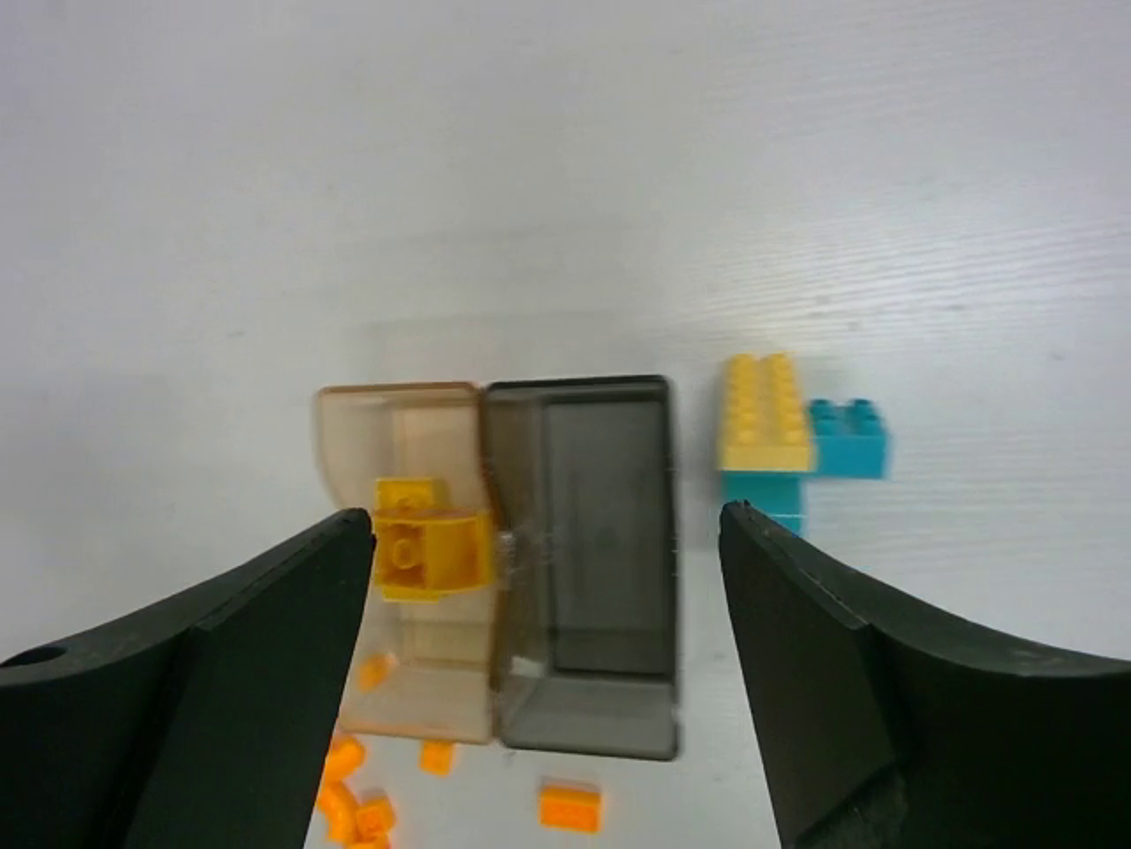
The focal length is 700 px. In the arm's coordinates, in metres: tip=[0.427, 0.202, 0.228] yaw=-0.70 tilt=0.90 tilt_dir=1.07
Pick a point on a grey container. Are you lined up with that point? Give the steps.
Grey container: pixel (575, 450)
Where the gripper would land if it went straight down: (657, 467)
Error right in the image ≈ -0.041 m
Error up in the image ≈ 0.008 m
Image right, in the arm's axes = (cos(yaw), sin(yaw)) = (cos(-0.70), sin(-0.70)) = (0.765, -0.644)
Image up, in the arm's axes = (-sin(yaw), cos(yaw)) = (0.644, 0.765)
Move = error right × image right + error up × image up = -0.041 × (0.765, -0.644) + 0.008 × (0.644, 0.765) = (-0.026, 0.033) m
Goal = tip + move = (0.427, 0.202) + (-0.026, 0.033) = (0.401, 0.235) m
Distance to move = √((-0.026)² + 0.033²) = 0.042 m
Lined up (within 0.02 m)? 0.042 ≥ 0.02, so no
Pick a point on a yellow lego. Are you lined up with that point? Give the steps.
Yellow lego: pixel (764, 437)
Where the gripper would land if it went straight down: (657, 467)
Error right in the image ≈ 0.049 m
Error up in the image ≈ 0.015 m
Image right, in the arm's axes = (cos(yaw), sin(yaw)) = (cos(-0.70), sin(-0.70)) = (0.765, -0.644)
Image up, in the arm's axes = (-sin(yaw), cos(yaw)) = (0.644, 0.765)
Move = error right × image right + error up × image up = 0.049 × (0.765, -0.644) + 0.015 × (0.644, 0.765) = (0.047, -0.020) m
Goal = tip + move = (0.427, 0.202) + (0.047, -0.020) = (0.474, 0.182) m
Distance to move = √(0.047² + (-0.020)²) = 0.051 m
Lined up (within 0.02 m)? 0.051 ≥ 0.02, so no
